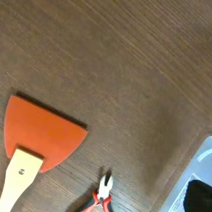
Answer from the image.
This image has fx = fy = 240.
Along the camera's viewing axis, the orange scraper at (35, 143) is 0.268 m out.
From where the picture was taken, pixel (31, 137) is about 0.266 m away.
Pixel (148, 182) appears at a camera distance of 0.304 m.
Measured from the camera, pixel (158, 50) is 0.277 m away.
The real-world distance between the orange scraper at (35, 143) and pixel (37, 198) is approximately 0.077 m.
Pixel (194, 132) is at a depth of 0.300 m.
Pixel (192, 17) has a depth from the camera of 0.276 m.
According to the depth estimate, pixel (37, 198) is 0.288 m from the camera.
